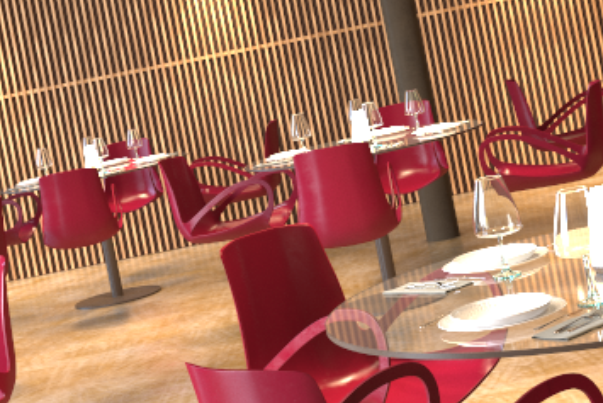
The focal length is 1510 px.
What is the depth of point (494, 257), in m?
4.647
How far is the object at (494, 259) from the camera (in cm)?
466.2
